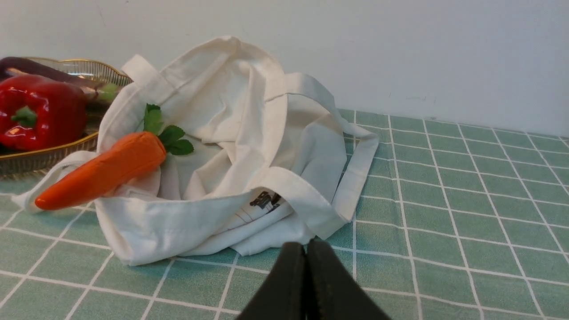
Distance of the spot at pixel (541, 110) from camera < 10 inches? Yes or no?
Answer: no
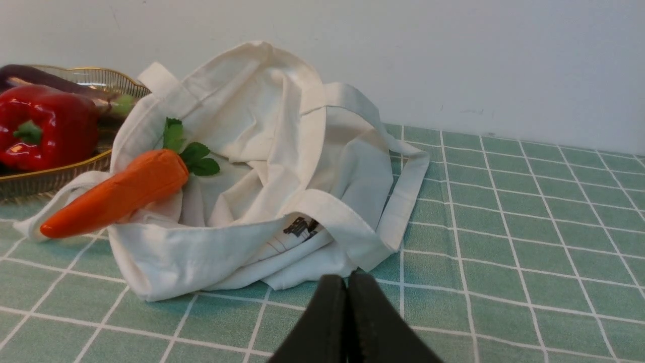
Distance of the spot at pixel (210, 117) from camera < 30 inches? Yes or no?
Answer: yes
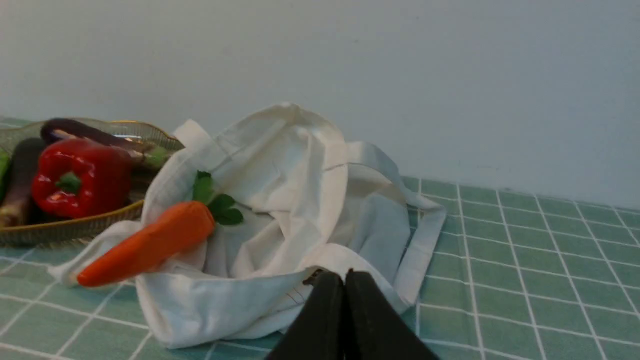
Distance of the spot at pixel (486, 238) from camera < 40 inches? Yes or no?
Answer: yes
